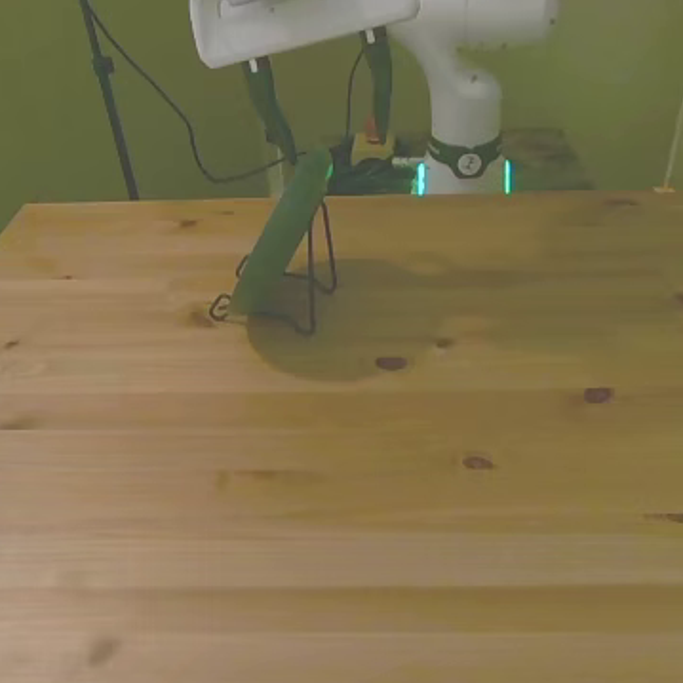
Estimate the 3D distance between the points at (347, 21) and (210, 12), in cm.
12.3
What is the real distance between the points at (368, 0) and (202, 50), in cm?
15.5
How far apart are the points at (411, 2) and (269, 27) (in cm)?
12.5
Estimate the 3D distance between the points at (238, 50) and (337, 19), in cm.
9.4
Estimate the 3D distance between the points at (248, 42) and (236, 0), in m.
0.036
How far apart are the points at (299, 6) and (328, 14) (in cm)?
2.6
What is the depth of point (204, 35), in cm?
65.2
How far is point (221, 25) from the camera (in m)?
0.647
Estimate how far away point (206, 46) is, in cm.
65.5
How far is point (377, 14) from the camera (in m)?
0.616
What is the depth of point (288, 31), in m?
0.636
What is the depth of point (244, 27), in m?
0.643
